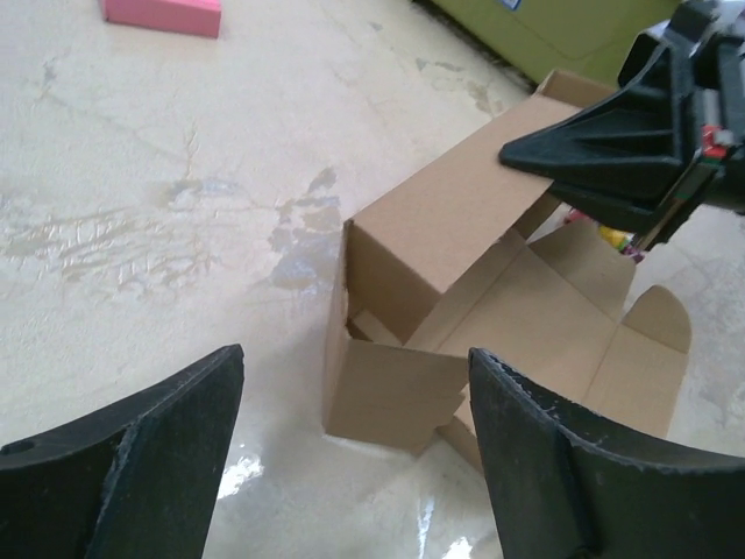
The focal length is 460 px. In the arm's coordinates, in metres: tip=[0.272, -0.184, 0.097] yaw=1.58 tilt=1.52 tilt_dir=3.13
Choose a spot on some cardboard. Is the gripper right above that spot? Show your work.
Cardboard: pixel (440, 276)
Spot straight below the gripper: (301, 446)
Offset right in the image ≈ 0.031 m
Offset up in the image ≈ 0.039 m
Image right, in the arm's axes = (cos(yaw), sin(yaw)) = (cos(1.58), sin(1.58)) = (-0.009, 1.000)
Image up, in the arm's axes = (-sin(yaw), cos(yaw)) = (-1.000, -0.009)
Move = offset right × image right + offset up × image up = 0.031 × (-0.009, 1.000) + 0.039 × (-1.000, -0.009) = (-0.039, 0.031) m
Goal = tip + move = (0.272, -0.184) + (-0.039, 0.031) = (0.233, -0.153) m
Length of the move = √((-0.039)² + 0.031²) = 0.050 m
Lined up (within 0.02 m)? 0.050 ≥ 0.02, so no
